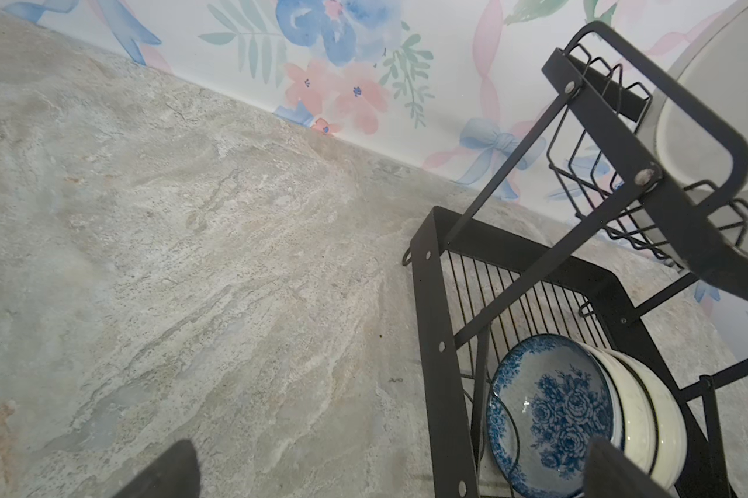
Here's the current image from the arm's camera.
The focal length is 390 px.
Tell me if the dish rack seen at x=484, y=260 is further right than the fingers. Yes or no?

Yes

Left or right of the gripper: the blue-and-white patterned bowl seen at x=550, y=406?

right

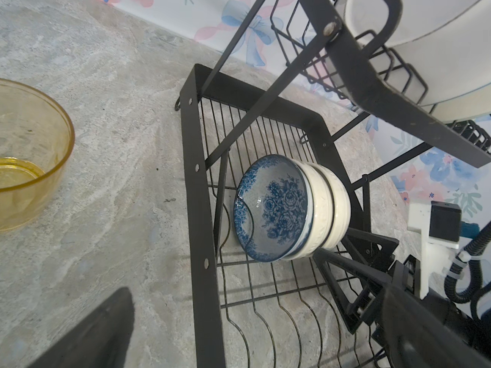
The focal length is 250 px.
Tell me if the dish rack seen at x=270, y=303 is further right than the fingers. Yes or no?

Yes

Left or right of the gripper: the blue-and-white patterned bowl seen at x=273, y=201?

right

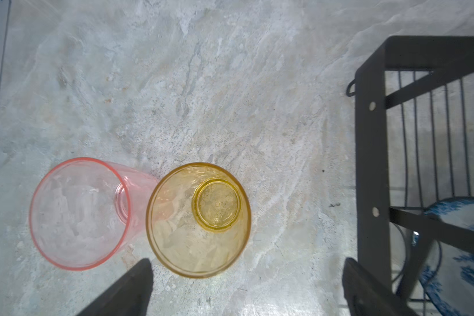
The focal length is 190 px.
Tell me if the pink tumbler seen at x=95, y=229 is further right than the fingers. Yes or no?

No

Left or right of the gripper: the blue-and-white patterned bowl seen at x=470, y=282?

right

